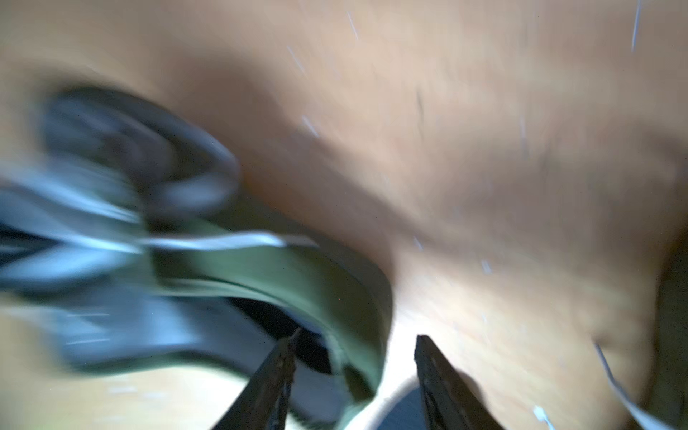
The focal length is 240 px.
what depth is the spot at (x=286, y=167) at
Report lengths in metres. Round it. 0.19
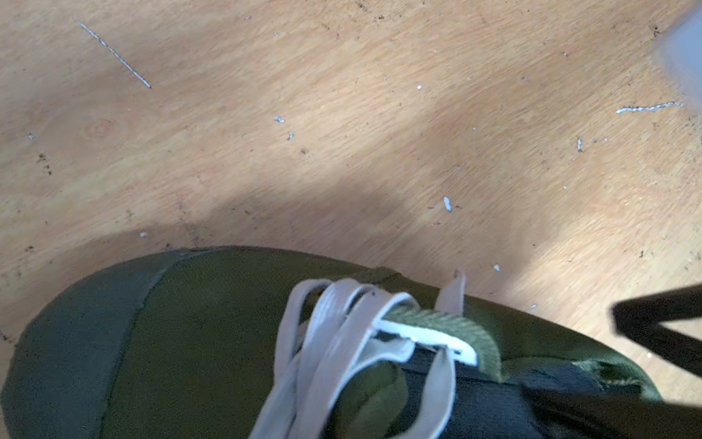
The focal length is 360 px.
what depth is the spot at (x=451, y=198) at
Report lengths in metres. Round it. 0.22
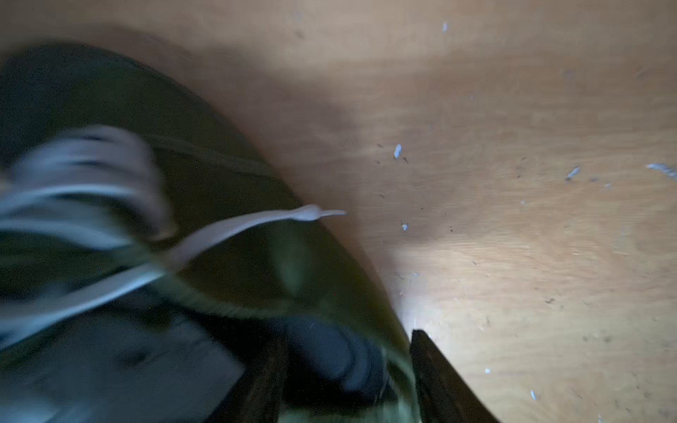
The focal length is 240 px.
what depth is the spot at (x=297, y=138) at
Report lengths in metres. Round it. 0.15
